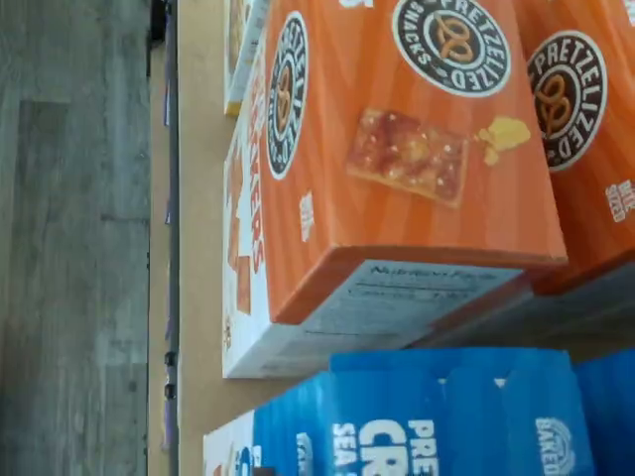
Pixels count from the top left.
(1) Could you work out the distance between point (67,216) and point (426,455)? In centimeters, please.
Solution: 106.1
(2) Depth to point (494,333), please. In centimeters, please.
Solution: 33.5
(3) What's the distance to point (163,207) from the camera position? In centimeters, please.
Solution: 107.1
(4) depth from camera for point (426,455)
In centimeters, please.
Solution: 13.3
